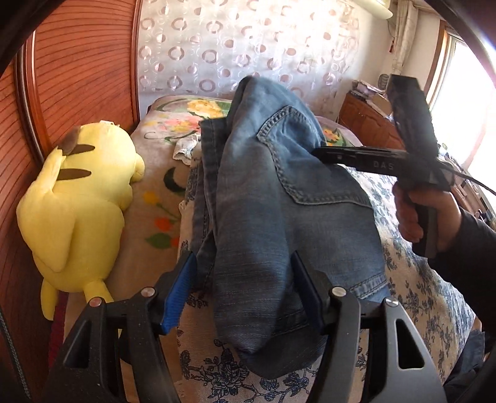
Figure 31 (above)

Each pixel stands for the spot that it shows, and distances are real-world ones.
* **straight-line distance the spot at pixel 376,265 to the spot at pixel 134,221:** 442 mm.
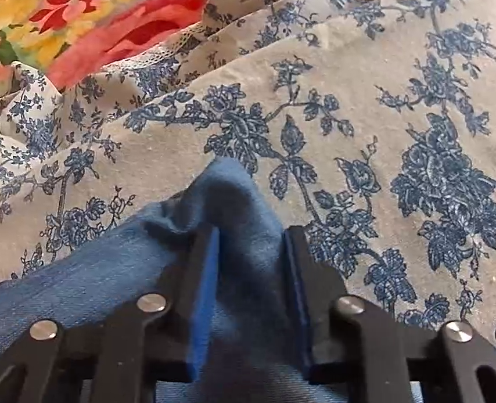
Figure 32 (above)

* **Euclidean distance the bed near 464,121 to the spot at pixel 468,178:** 30 mm.
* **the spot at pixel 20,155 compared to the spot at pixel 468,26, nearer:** The spot at pixel 468,26.
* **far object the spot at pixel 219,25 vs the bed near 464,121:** The spot at pixel 219,25.
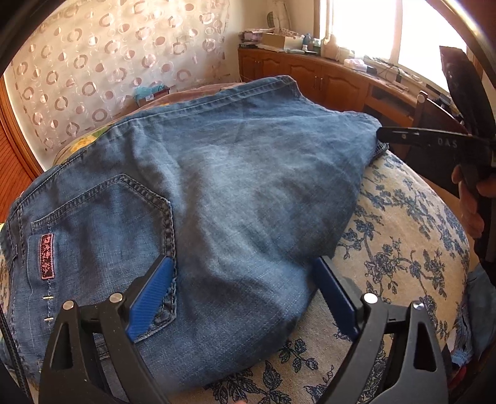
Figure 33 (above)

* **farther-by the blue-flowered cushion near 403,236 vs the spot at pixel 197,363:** 59 mm.
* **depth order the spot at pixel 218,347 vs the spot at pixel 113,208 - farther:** The spot at pixel 113,208.
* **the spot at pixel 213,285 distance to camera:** 91 mm.
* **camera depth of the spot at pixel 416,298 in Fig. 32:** 128 mm.
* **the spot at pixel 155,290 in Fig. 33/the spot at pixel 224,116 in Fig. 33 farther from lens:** The spot at pixel 224,116 in Fig. 33.
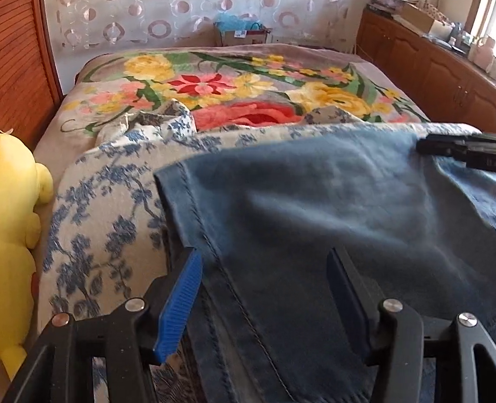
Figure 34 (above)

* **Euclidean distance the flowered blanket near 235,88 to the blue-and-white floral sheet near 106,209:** 790 mm.
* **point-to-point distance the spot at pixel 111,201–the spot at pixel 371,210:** 201 mm.
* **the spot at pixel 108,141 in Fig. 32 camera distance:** 170 mm.
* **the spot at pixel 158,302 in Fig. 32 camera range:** 82 mm.
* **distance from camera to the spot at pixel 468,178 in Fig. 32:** 139 mm.
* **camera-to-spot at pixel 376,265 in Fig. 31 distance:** 121 mm.
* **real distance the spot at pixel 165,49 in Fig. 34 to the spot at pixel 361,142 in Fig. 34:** 1169 mm.
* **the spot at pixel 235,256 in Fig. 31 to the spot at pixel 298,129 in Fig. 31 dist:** 162 mm.
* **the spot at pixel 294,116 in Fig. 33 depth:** 234 mm.
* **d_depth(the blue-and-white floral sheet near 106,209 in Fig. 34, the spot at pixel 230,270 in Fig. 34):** 64 mm.
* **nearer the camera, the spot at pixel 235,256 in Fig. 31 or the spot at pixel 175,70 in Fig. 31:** The spot at pixel 235,256 in Fig. 31.
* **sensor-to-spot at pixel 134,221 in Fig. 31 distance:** 386 mm.
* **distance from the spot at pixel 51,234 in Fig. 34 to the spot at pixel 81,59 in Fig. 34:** 1931 mm.
